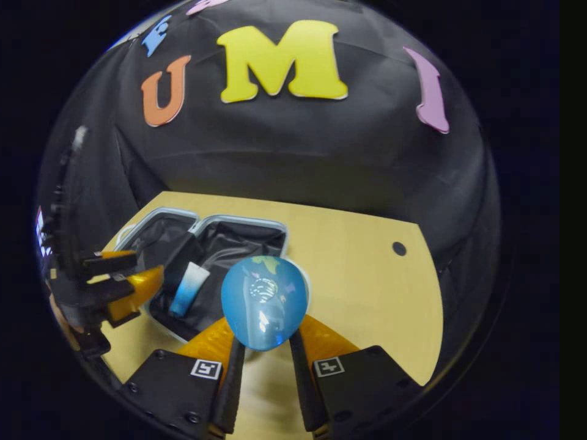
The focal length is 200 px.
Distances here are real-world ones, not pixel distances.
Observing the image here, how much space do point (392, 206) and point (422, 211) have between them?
0.121 m

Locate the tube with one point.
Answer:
(186, 288)

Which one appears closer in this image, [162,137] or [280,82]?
[280,82]

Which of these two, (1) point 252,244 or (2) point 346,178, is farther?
(2) point 346,178

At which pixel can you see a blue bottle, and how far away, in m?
(264,302), 0.085 m

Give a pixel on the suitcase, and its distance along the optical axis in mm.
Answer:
[217, 228], 478 mm

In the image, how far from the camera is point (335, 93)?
1.264 feet

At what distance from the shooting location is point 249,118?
47.7 cm

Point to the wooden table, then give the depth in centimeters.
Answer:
(364, 275), 42.4 centimeters

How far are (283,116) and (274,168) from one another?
19.2 cm

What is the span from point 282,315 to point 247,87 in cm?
57.8

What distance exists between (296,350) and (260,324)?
32 millimetres

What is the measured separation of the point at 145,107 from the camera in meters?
0.440

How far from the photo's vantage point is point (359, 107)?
39.7 cm

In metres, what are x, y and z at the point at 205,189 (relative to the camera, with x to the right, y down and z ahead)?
(-0.344, -0.141, 0.695)

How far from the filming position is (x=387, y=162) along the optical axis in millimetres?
482

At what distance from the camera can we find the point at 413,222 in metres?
0.595

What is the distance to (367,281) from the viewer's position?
0.409 m

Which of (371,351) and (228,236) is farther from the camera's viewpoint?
(228,236)

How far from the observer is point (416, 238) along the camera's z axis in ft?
1.705

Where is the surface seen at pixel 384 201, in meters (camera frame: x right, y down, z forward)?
(0.297, -0.066, 0.574)
